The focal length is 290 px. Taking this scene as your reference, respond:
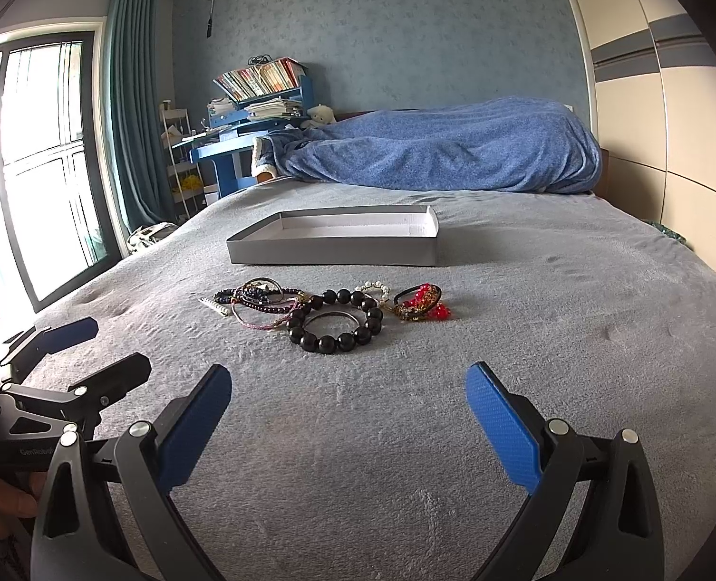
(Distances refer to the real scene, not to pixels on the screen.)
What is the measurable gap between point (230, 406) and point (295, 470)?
0.069 metres

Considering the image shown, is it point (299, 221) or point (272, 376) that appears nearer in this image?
point (272, 376)

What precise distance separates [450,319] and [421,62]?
1.855 m

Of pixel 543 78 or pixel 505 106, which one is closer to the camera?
pixel 505 106

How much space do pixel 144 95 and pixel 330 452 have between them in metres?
2.456

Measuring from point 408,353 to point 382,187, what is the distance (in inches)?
35.60

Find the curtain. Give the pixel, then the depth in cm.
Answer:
(126, 118), 125.2 cm

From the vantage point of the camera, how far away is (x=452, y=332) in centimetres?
23.1

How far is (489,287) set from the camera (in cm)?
29.1

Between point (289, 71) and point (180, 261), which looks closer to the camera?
point (180, 261)

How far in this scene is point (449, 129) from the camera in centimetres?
99.9

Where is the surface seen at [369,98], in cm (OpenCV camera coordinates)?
(8.6, -121.6, 156.3)

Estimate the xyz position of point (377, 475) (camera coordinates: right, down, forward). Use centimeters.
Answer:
(1.1, 9.4, 12.6)

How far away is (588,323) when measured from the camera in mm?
213

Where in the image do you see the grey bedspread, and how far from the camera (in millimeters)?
(397,427), 154 millimeters

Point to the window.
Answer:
[41, 175]

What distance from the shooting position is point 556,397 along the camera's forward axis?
0.499ft

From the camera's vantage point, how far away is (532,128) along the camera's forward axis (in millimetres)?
786

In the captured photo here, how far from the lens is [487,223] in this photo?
1.665 feet

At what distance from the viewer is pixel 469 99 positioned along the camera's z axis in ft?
4.686
